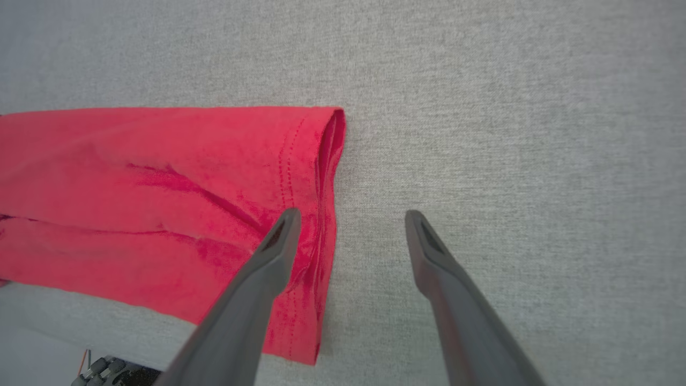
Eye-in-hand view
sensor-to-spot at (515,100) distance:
12.6 centimeters.
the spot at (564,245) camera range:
11.6 centimeters.
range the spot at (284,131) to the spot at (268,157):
1.4 centimeters.
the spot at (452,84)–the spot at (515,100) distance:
3.1 centimeters.
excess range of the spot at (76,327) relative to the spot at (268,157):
7.1 centimeters.
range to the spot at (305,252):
13.6 centimeters.
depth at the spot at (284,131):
12.5 centimeters.
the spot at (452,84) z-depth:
13.4 centimeters.
